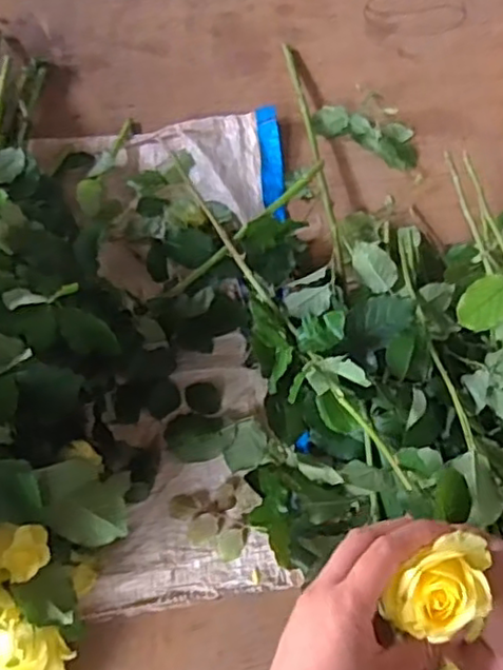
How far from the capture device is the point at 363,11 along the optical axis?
3.116 feet

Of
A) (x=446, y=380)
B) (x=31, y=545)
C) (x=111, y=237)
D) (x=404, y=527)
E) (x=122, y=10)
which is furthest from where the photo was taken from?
(x=122, y=10)

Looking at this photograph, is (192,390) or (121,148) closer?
(192,390)

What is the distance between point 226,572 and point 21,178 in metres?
0.42

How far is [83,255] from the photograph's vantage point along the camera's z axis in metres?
0.66

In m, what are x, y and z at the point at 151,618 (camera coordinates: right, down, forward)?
(-0.085, 0.244, 0.587)

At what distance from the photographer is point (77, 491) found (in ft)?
1.68

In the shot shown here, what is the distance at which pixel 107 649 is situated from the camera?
1.893 ft

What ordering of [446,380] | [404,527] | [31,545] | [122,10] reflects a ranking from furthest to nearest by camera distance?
[122,10] → [446,380] → [31,545] → [404,527]

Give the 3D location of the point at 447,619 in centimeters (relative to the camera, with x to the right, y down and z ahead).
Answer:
(9.4, 13.7, 31.6)

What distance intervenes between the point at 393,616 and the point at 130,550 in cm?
34.3

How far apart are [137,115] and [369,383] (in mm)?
512

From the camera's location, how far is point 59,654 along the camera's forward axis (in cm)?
48.8

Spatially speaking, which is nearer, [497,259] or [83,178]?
[497,259]

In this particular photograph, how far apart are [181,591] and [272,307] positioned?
0.27 metres

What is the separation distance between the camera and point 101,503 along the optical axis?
21.21 inches

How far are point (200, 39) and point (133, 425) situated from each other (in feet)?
1.81

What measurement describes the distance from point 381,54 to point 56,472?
0.70 metres

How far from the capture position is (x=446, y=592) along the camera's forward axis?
31.6cm

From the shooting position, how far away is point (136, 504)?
2.062ft

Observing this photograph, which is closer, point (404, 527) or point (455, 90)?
point (404, 527)

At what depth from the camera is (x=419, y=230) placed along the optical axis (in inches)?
29.62

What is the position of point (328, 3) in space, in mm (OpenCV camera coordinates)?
(108, -455, 967)
